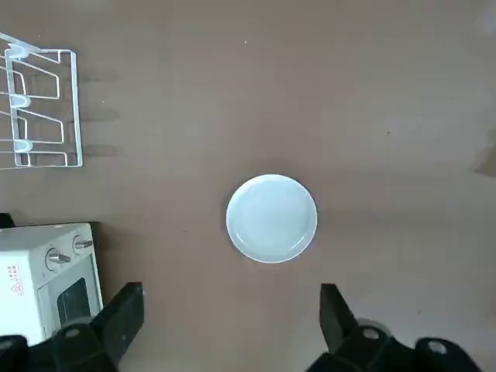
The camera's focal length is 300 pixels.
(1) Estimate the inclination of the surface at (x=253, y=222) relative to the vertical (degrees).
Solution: About 90 deg
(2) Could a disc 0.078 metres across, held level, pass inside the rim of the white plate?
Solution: Yes
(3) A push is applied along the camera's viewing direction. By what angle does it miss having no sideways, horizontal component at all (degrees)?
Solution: About 7 deg
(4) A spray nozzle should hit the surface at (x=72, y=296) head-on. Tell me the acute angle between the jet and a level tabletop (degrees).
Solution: About 1 deg
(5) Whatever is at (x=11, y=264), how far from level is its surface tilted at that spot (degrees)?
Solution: About 2 deg
